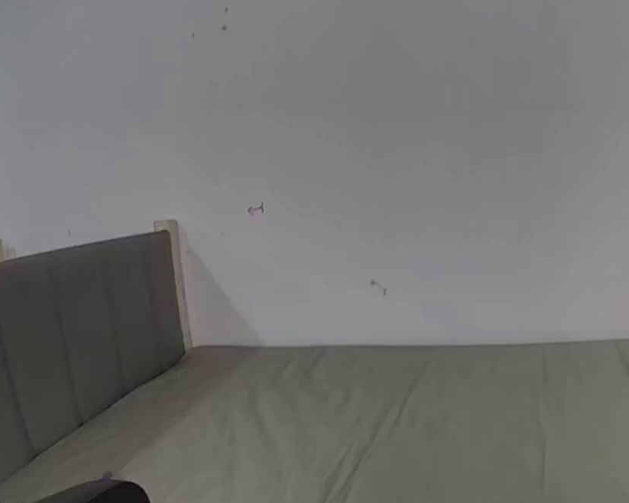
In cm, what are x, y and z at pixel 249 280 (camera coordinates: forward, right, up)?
(123.4, -18.6, -8.2)

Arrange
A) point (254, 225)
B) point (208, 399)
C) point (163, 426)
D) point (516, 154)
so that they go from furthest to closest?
point (254, 225) → point (516, 154) → point (208, 399) → point (163, 426)

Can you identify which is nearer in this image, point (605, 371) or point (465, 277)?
point (605, 371)

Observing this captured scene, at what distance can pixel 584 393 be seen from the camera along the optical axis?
0.713 metres

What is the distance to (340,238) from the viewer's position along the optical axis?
1.153 meters

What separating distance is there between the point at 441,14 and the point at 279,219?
2.315 ft

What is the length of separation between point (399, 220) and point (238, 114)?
1.758 ft

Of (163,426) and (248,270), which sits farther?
(248,270)

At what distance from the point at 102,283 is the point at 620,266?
1293mm

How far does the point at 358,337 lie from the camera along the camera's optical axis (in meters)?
1.173

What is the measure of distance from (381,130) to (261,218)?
0.400 metres

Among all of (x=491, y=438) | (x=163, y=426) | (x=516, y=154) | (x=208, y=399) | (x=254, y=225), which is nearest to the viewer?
(x=491, y=438)

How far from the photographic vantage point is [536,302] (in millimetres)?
1039

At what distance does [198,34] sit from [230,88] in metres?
0.219

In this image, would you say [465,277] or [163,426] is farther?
[465,277]

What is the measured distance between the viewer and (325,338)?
1199mm

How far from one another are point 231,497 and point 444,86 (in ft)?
3.340

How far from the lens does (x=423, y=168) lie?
1.077 metres

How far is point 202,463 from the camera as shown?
63.6 cm

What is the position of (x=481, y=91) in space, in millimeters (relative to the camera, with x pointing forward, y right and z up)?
(1014, 414, 421)

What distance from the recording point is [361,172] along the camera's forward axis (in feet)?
3.669

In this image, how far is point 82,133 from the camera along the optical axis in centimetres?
133.1

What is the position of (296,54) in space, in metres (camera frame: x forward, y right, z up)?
(1.125, -0.065, 0.537)
